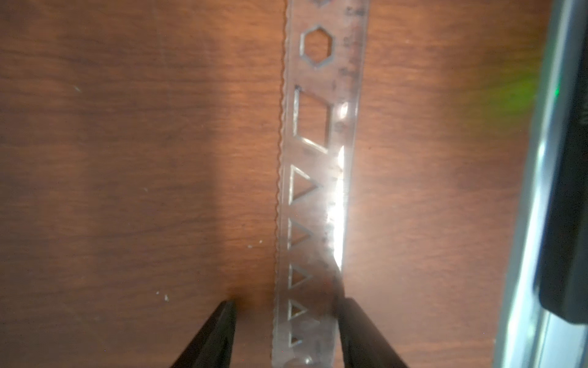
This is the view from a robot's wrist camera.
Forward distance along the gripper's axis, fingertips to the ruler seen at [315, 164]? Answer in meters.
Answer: About 0.018 m, forward only.
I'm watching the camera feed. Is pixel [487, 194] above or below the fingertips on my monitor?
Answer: Pixel [487, 194] appears above the fingertips in the shot.
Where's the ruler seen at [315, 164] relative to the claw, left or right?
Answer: That's right.
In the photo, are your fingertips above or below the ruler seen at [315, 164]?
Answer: In the photo, the fingertips are below the ruler seen at [315, 164].
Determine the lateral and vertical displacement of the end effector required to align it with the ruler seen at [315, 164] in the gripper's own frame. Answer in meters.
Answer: It's 0.010 m right and 0.057 m up.
